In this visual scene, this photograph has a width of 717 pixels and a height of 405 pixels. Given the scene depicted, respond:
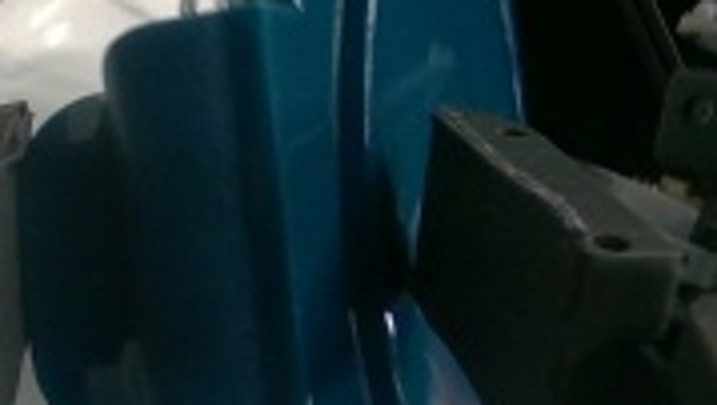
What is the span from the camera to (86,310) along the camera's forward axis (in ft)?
0.357

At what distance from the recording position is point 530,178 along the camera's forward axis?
0.318ft

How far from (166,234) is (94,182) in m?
0.014

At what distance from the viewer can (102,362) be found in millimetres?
112

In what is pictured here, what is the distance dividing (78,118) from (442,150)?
46 millimetres

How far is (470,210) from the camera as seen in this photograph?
0.107 metres

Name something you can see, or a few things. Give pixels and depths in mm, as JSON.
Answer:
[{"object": "blue lid clip", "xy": [226, 258], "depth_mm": 96}]

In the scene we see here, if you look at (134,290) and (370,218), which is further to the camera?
(370,218)

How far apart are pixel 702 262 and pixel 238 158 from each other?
0.134 meters

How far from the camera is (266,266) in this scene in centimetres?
9.6

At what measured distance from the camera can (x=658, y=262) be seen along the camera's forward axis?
8.5 centimetres

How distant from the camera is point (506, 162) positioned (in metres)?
0.101

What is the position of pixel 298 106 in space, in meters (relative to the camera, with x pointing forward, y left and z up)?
(0.099, 0.007, 0.011)

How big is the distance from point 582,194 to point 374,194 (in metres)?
0.036

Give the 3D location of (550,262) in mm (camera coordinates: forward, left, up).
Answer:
(89, -18, -6)

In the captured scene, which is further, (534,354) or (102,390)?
(102,390)

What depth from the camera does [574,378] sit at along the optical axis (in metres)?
0.088
